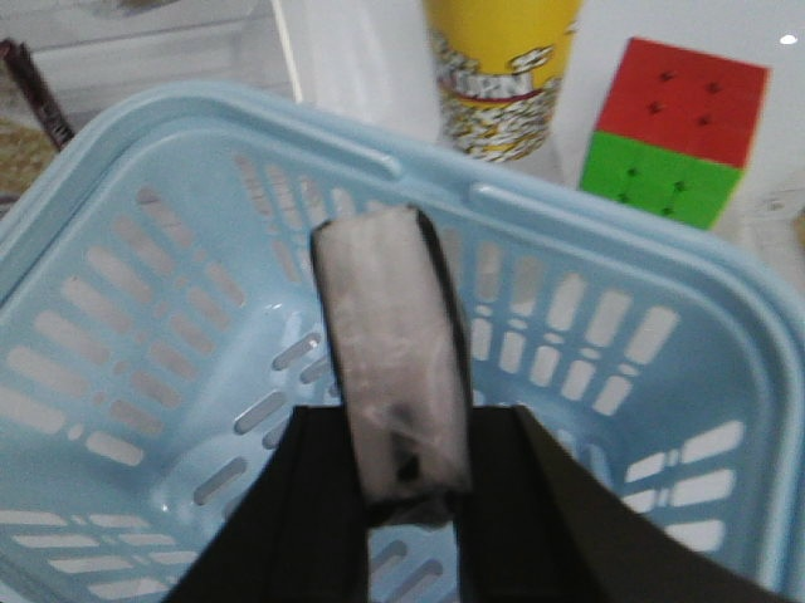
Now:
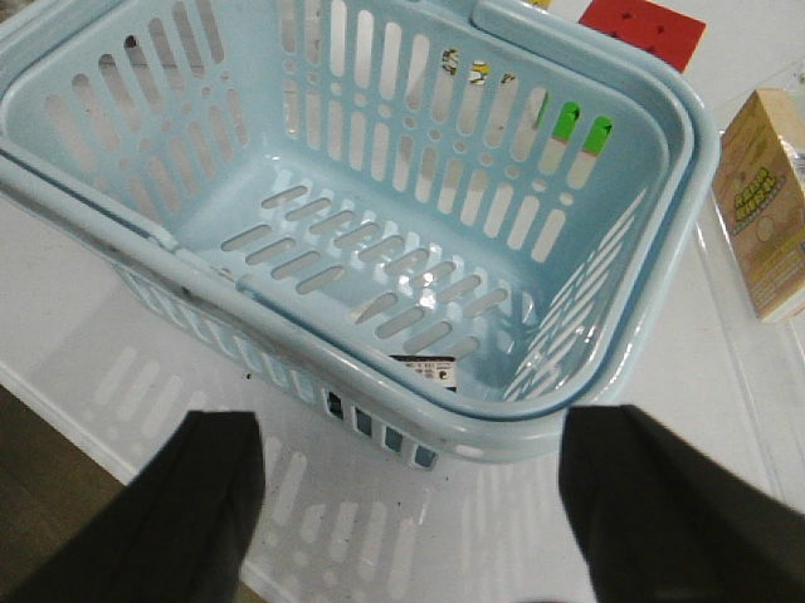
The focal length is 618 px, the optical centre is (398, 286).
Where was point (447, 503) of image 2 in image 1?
out of view
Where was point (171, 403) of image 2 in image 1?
out of view
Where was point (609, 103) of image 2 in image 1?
[670, 295]
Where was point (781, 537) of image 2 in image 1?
on the gripper
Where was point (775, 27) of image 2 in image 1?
out of view
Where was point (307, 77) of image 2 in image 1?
[294, 237]
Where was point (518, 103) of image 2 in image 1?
[549, 286]
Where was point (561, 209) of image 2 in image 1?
[624, 377]
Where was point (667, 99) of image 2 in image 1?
[754, 308]
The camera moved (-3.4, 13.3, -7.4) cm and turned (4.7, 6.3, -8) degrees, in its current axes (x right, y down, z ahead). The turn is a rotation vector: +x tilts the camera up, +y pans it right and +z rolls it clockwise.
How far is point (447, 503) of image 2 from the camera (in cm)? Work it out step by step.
Match in image 1: out of view, so can't triangulate
Estimated depth ≈ 37.8 cm
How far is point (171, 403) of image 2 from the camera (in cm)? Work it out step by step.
Match in image 1: out of view, so can't triangulate
Estimated depth ≈ 39.5 cm
